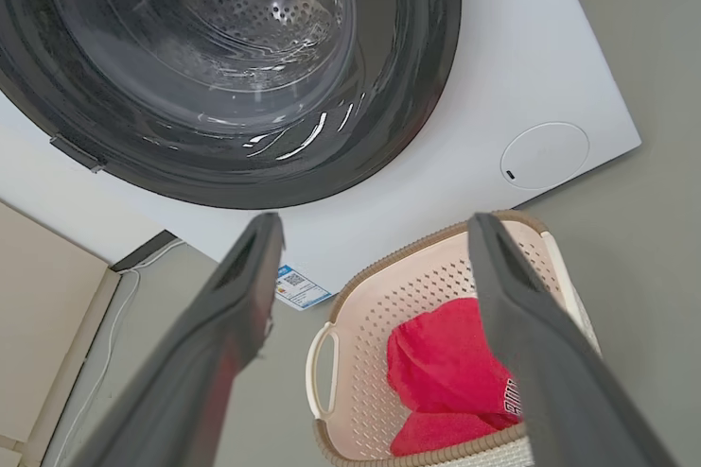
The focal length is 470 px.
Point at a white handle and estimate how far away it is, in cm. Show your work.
Location: (324, 334)
Edges: (317, 419), (325, 324)
Span in the image = √((325 − 317)² + (419 − 324)²) = 95 px
Physical span ≈ 11.3 cm
Distance from the camera = focal length × physical span / span in the image = 470 × 11.3 / 95 = 55.9 cm
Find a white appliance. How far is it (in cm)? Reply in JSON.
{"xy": [438, 107], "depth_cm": 56.2}
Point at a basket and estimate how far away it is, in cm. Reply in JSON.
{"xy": [421, 277], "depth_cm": 61.2}
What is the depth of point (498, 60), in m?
0.524
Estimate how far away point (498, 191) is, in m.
0.662
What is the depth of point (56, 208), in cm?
151.1
